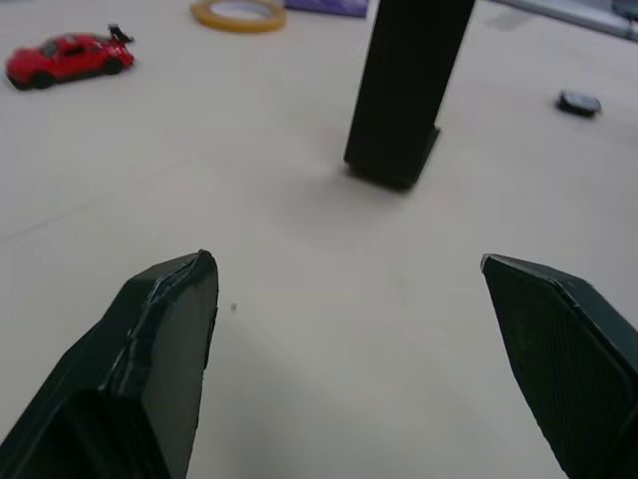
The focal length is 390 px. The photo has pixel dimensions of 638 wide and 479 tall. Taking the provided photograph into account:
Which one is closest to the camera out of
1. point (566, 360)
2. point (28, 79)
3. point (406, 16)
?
point (566, 360)

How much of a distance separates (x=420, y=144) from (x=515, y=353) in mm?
187

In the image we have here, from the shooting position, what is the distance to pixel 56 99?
0.33 metres

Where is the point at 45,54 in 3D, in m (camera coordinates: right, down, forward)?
(-0.237, -0.161, 0.337)

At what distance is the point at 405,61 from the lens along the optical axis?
0.731ft

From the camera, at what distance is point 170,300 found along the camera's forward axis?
0.07 meters

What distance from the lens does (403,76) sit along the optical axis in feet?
0.75

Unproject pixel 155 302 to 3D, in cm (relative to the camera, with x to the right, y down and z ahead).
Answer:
(-2.7, 1.1, 6.6)

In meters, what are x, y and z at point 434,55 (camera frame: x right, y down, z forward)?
(0.064, -0.101, 0.215)

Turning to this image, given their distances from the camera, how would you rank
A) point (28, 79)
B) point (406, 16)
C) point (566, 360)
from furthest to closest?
point (28, 79)
point (406, 16)
point (566, 360)

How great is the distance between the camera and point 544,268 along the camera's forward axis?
0.08 m

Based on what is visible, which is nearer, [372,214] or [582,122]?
[372,214]

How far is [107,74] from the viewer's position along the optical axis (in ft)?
1.19

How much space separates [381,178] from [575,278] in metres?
0.22

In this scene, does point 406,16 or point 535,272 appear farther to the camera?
point 406,16

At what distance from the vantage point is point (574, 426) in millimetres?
66

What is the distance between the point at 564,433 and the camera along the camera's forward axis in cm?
6.9

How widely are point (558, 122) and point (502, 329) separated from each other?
14.78 inches

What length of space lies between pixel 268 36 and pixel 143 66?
0.16m

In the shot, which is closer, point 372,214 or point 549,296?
point 549,296

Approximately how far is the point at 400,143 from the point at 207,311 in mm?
201

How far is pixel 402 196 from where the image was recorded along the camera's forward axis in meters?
0.27

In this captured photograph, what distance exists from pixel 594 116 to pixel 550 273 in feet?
1.40
